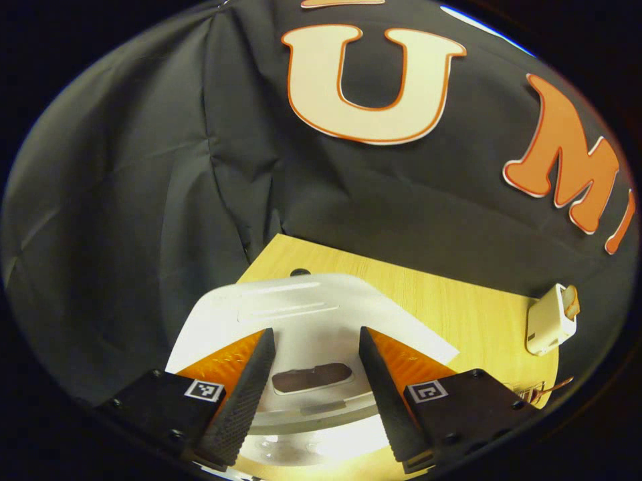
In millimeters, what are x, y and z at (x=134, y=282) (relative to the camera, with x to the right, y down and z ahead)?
(-433, 109, 346)

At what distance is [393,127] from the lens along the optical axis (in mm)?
215

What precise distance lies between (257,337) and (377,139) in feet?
0.89

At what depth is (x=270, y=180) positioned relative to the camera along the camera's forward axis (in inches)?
16.24

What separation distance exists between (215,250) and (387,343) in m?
0.51

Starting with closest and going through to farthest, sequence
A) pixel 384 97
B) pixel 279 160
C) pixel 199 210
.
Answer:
pixel 384 97 → pixel 279 160 → pixel 199 210

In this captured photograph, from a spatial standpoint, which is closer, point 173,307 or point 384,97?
point 384,97

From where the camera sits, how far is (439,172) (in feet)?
0.73

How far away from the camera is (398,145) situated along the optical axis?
0.23 m

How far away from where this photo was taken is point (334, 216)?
0.36 meters

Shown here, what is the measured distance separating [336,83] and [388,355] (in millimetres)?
322

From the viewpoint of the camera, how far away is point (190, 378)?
0.06 metres

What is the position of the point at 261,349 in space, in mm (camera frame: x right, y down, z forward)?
(-36, 76, 112)

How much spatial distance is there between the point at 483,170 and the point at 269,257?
0.40 meters

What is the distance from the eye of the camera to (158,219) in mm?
366

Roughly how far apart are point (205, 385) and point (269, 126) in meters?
0.41

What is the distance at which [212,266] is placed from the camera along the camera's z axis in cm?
52.1

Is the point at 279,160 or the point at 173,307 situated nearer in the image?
the point at 279,160

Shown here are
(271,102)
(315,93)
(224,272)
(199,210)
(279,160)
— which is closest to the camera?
(315,93)

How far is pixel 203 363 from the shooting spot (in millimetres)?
85

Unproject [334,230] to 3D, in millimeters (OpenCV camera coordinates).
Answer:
(23, -20, 380)

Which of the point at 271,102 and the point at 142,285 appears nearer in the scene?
the point at 271,102

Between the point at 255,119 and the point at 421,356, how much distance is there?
0.44 m
